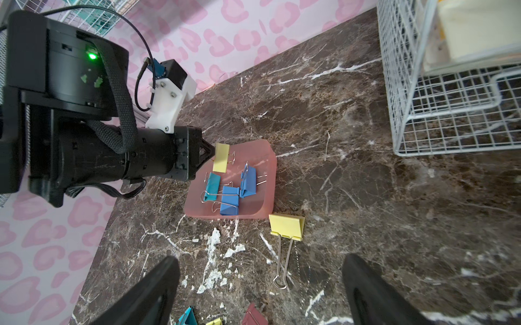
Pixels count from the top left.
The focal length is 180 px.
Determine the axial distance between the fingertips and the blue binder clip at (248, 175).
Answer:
Roughly 23.6 cm.
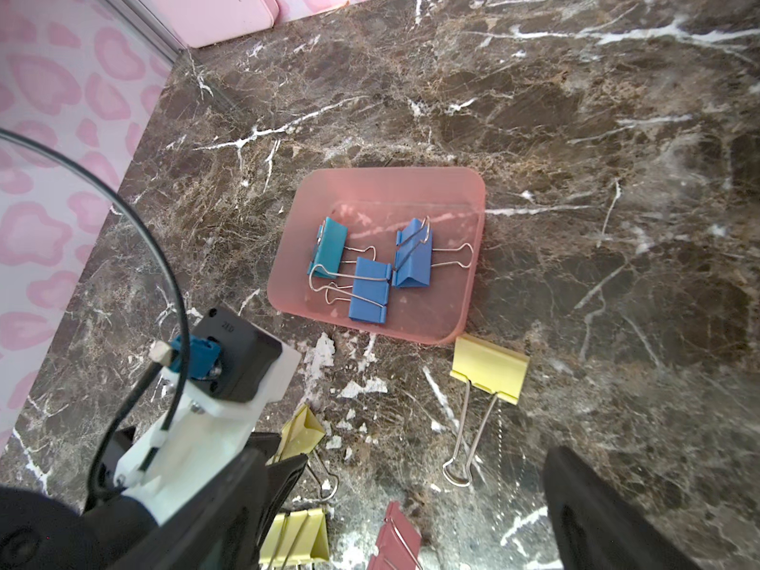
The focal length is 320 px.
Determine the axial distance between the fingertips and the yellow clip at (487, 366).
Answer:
Roughly 11.7 cm.
